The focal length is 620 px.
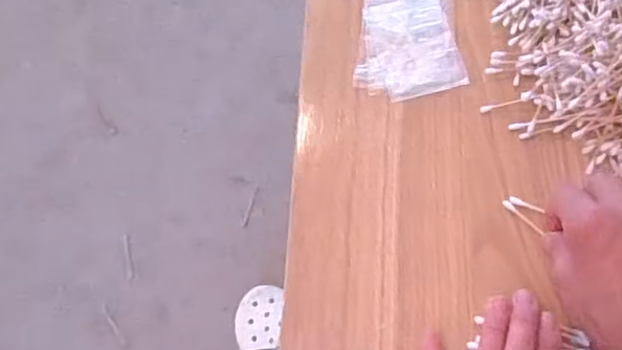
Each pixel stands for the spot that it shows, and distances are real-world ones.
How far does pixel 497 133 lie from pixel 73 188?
2.712 ft

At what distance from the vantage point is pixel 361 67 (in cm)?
51.4

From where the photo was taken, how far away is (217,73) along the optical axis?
1175mm

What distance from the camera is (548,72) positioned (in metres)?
0.468

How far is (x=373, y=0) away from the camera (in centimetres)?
54.6

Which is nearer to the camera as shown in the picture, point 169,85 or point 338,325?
point 338,325

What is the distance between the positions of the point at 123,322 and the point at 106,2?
0.619 meters

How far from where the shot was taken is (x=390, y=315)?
0.432 metres

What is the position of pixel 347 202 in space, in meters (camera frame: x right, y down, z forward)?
(0.029, 0.020, 0.473)

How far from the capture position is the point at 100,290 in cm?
103.2

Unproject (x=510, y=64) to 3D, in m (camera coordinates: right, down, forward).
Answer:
(0.164, -0.091, 0.490)

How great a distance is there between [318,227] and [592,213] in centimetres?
19.9

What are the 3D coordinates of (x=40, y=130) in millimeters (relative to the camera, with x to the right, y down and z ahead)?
(-451, -80, 1185)

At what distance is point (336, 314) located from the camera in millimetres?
440

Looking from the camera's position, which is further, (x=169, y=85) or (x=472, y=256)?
(x=169, y=85)

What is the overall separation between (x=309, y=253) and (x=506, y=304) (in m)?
0.144

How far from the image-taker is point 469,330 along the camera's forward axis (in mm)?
417

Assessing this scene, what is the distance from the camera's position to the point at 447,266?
1.446 feet

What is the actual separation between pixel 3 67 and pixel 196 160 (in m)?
0.425

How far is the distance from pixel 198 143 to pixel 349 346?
0.738m
